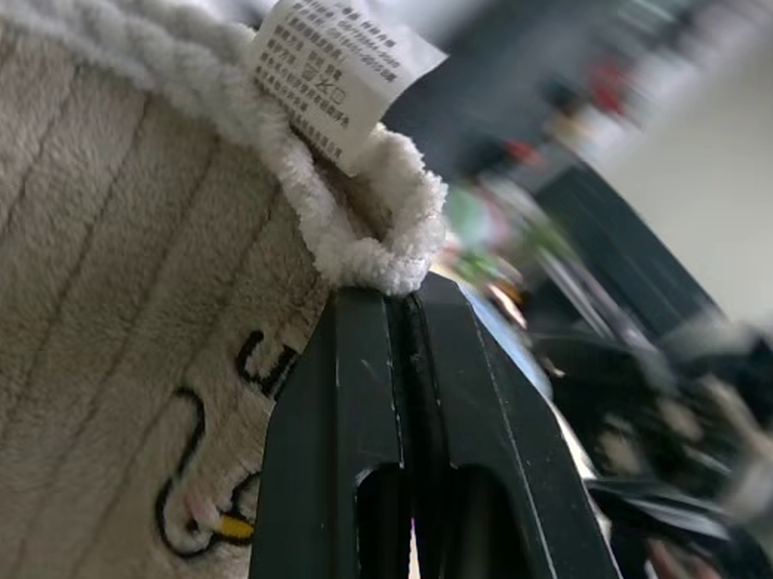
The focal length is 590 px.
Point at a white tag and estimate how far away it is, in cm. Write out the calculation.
Position in the image: (341, 61)
Opposite edges: (268, 13), (387, 107)
Apparent size = √((387 - 268)² + (107 - 13)²) = 152 px
True size ≈ 2.4 cm
Depth = focal length × true size / apparent size = 590 × 2.4 / 152 = 9.3 cm
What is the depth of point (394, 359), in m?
0.073
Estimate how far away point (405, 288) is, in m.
0.079
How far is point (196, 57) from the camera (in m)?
0.099
